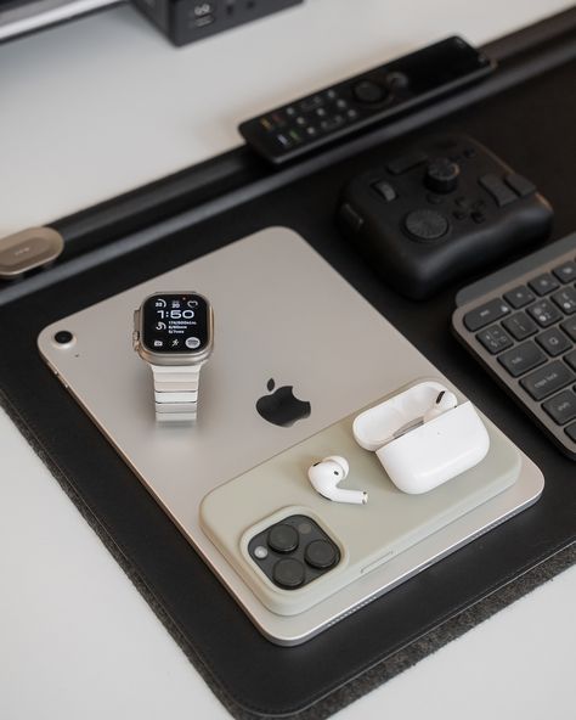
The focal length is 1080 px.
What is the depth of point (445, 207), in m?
0.72
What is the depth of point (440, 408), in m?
0.61
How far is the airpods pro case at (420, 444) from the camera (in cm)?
59.7
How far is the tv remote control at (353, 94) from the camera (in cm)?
81.7
